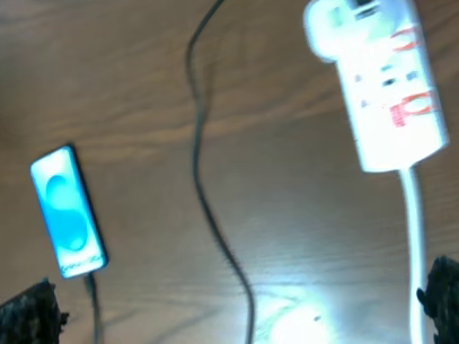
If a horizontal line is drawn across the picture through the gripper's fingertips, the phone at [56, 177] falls above it.
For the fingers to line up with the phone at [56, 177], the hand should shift 219 millimeters to the left.
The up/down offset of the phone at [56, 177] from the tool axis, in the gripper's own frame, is 134 millimeters down.
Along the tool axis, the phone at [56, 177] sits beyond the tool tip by 342 millimeters.
